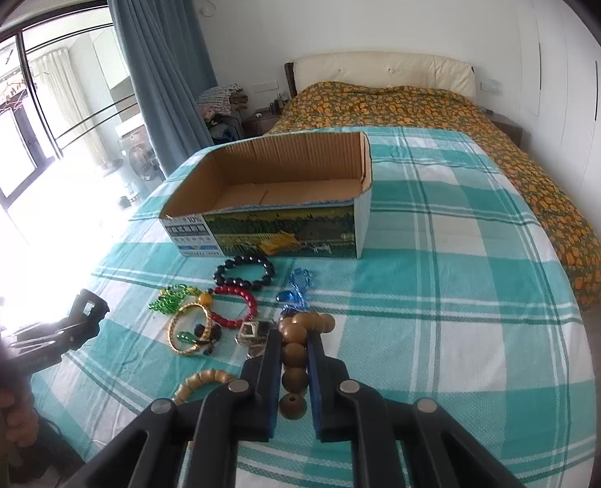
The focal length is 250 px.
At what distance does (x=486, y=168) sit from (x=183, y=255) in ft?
2.018

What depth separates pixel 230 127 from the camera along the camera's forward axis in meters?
2.149

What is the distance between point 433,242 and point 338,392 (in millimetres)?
289

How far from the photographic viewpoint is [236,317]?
0.894 feet

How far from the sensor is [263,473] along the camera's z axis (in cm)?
14.3

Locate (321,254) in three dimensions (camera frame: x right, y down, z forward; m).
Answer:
(0.025, 0.012, 0.310)

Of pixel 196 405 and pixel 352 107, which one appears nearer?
pixel 196 405

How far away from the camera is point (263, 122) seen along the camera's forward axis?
2.278 metres

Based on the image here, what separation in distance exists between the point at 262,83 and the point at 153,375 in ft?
8.755

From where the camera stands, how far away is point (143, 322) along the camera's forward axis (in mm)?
288

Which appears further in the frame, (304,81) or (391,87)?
(304,81)

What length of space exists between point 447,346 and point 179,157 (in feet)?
6.498

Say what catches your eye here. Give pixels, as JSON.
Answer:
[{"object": "open box", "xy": [272, 203]}, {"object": "black bracelet", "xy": [245, 272]}, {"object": "brown bead string", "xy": [295, 347]}]

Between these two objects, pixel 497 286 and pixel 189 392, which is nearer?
pixel 189 392

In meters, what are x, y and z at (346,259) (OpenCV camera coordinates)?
(0.056, 0.018, 0.306)

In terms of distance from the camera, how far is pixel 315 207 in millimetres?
260

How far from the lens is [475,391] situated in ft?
0.517

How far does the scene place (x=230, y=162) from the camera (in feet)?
1.511
